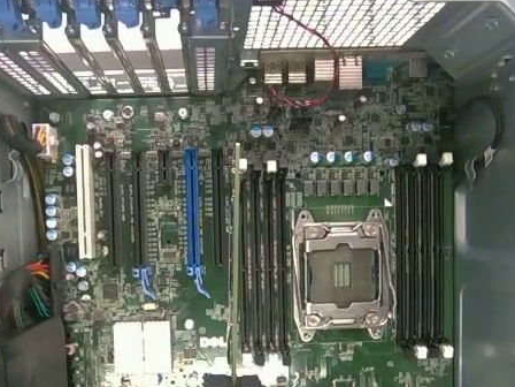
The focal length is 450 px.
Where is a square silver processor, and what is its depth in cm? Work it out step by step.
Location: (344, 286)
Opposite edges: (342, 223), (344, 327)
Size in the image = sqrt((344 - 342)^2 + (327 - 223)^2) = 104 px
Actual size ≈ 8.2 cm
Distance from the camera = focal length * actual size / size in the image = 450 * 8.2 / 104 = 35.5 cm
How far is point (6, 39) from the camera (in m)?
0.243
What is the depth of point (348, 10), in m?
0.257
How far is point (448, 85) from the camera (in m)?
0.353
